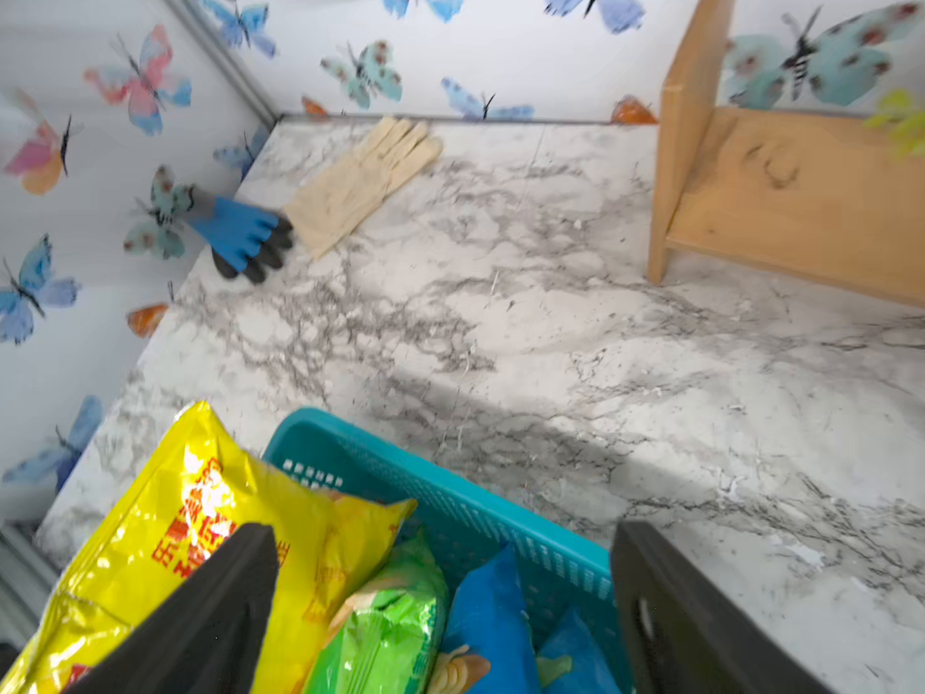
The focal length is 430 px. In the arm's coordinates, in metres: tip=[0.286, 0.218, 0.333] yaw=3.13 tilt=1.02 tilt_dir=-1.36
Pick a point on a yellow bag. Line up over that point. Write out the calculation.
Yellow bag: at (204, 488)
Where the gripper would land: (560, 566)
Gap right in the picture ≈ -0.138 m
Gap up in the picture ≈ 0.027 m
Picture right, in the arm's axes = (cos(yaw), sin(yaw)) = (cos(3.13), sin(3.13)) = (-1.000, 0.012)
Picture up, in the arm's axes = (-sin(yaw), cos(yaw)) = (-0.012, -1.000)
Move = gap right × picture right + gap up × picture up = -0.138 × (-1.000, 0.012) + 0.027 × (-0.012, -1.000) = (0.138, -0.029) m
Target = tip + move = (0.286, 0.218) + (0.138, -0.029) = (0.424, 0.189) m
Length of the move = √(0.138² + (-0.029)²) = 0.141 m
Lined up before the move (within 0.02 m)? 0.141 ≥ 0.02, so no
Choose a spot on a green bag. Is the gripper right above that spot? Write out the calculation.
Green bag: at (384, 636)
Where the gripper would land: (560, 566)
Gap right in the picture ≈ -0.076 m
Gap up in the picture ≈ -0.030 m
Picture right, in the arm's axes = (cos(yaw), sin(yaw)) = (cos(3.13), sin(3.13)) = (-1.000, 0.012)
Picture up, in the arm's axes = (-sin(yaw), cos(yaw)) = (-0.012, -1.000)
Move = gap right × picture right + gap up × picture up = -0.076 × (-1.000, 0.012) + (-0.030) × (-0.012, -1.000) = (0.076, 0.029) m
Target = tip + move = (0.286, 0.218) + (0.076, 0.029) = (0.362, 0.247) m
Length of the move = √(0.076² + 0.029²) = 0.081 m
Lined up (within 0.02 m)? 0.081 ≥ 0.02, so no
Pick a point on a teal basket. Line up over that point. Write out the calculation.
Teal basket: at (320, 448)
Where the gripper would land: (560, 566)
Gap right in the picture ≈ -0.204 m
Gap up in the picture ≈ 0.089 m
Picture right, in the arm's axes = (cos(yaw), sin(yaw)) = (cos(3.13), sin(3.13)) = (-1.000, 0.012)
Picture up, in the arm's axes = (-sin(yaw), cos(yaw)) = (-0.012, -1.000)
Move = gap right × picture right + gap up × picture up = -0.204 × (-1.000, 0.012) + 0.089 × (-0.012, -1.000) = (0.203, -0.091) m
Target = tip + move = (0.286, 0.218) + (0.203, -0.091) = (0.489, 0.127) m
Length of the move = √(0.203² + (-0.091)²) = 0.222 m
Lined up before the move (within 0.02 m)? 0.222 ≥ 0.02, so no
